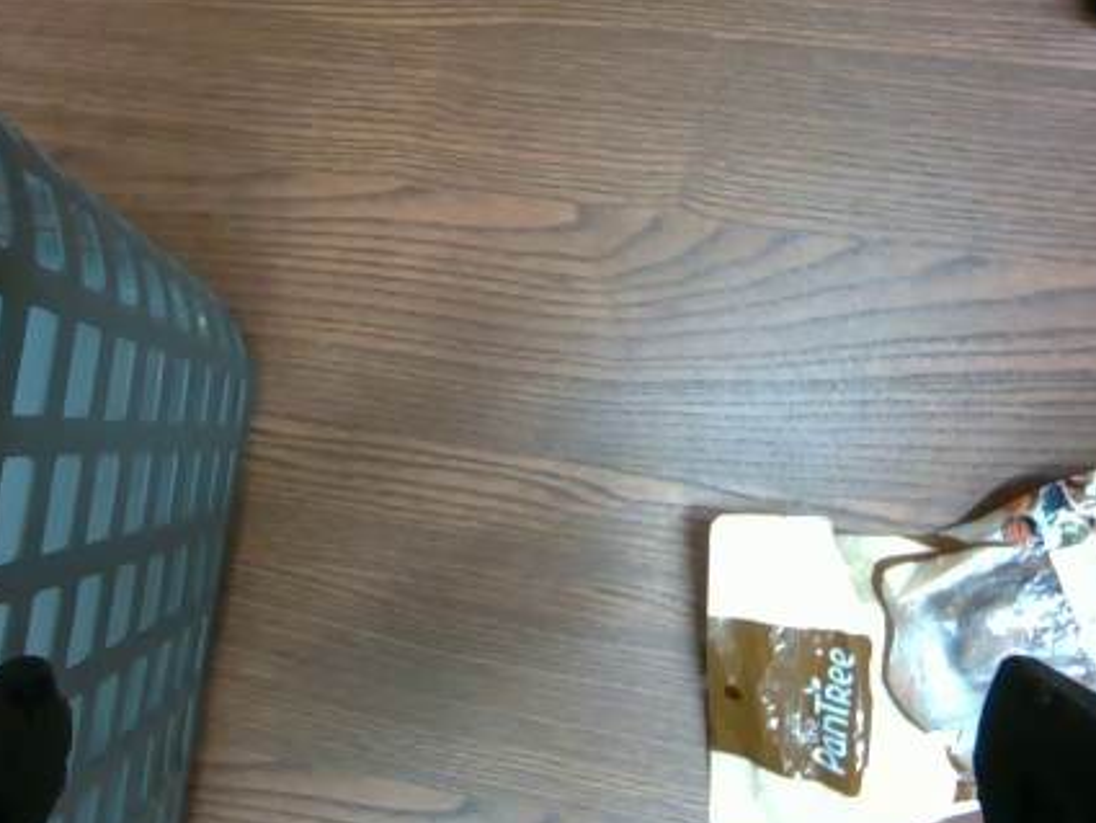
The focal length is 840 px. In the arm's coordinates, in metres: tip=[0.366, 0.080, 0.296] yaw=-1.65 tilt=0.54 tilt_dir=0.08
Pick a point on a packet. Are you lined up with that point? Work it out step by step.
Packet: pixel (865, 625)
Spot straight below the gripper: (538, 533)
Error right in the picture ~ 0.141 m
Error up in the picture ~ -0.037 m
Picture right, in the arm's axes = (cos(yaw), sin(yaw)) = (cos(-1.65), sin(-1.65)) = (-0.079, -0.997)
Picture up, in the arm's axes = (-sin(yaw), cos(yaw)) = (0.997, -0.079)
Move = error right * picture right + error up * picture up = 0.141 * (-0.079, -0.997) + (-0.037) * (0.997, -0.079) = (-0.048, -0.138) m
Goal = tip + move = (0.366, 0.080) + (-0.048, -0.138) = (0.318, -0.058) m
Distance to move = sqrt((-0.048)**2 + (-0.138)**2) = 0.146 m
Lined up (within 0.02 m)? 0.146 >= 0.02, so no
